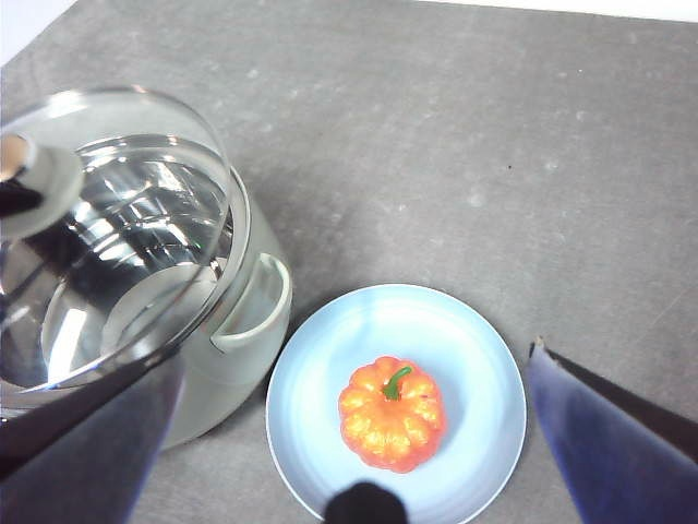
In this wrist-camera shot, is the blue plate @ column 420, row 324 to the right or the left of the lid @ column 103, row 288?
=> right
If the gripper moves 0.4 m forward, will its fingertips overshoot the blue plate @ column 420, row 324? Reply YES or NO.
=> YES
